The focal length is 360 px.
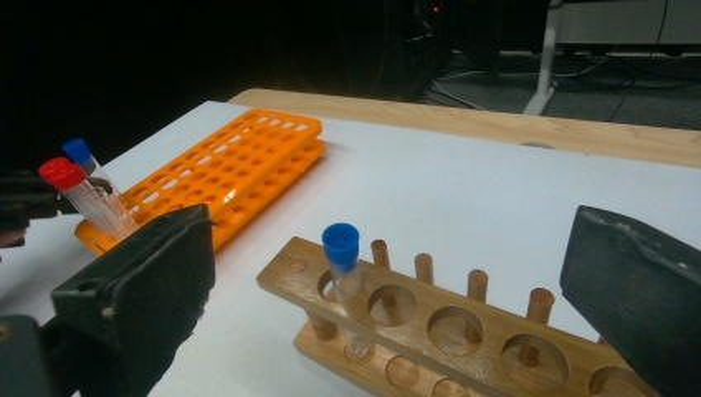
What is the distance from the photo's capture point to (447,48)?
2.045 m

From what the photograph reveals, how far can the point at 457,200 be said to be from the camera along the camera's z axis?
1.089 ft

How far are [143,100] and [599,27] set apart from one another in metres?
1.675

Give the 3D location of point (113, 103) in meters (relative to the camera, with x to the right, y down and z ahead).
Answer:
(-0.729, -0.291, 1.098)

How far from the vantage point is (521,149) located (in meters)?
0.371

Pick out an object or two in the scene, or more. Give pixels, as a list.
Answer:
- wooden rack [463,330]

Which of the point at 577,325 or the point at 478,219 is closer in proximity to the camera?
the point at 577,325

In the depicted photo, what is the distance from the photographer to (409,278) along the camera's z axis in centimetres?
17.5

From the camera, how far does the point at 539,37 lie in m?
1.895

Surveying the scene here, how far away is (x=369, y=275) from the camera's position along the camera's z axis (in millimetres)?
181

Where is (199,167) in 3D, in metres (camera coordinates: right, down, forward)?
(-0.158, -0.032, 0.376)

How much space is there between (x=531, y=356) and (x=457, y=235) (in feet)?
0.401

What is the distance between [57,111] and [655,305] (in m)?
1.268

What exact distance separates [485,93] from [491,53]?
0.231 meters

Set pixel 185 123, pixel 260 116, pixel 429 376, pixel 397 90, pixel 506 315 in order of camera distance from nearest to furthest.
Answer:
pixel 506 315, pixel 429 376, pixel 260 116, pixel 185 123, pixel 397 90

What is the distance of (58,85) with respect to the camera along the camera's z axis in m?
0.962

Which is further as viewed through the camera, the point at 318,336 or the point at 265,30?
the point at 265,30

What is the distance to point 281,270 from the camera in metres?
0.196
